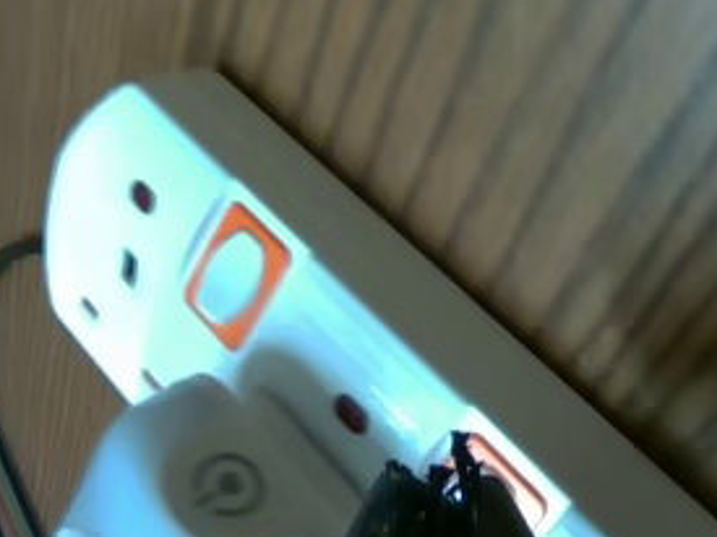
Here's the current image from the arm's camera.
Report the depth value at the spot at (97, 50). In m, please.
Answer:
0.198m.
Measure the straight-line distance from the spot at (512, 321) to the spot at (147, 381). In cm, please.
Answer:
7.9cm.
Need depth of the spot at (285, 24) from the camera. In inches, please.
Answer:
5.9in.
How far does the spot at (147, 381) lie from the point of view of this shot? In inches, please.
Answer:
7.0in.
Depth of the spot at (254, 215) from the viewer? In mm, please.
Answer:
144mm.
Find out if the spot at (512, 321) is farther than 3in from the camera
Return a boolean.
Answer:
True
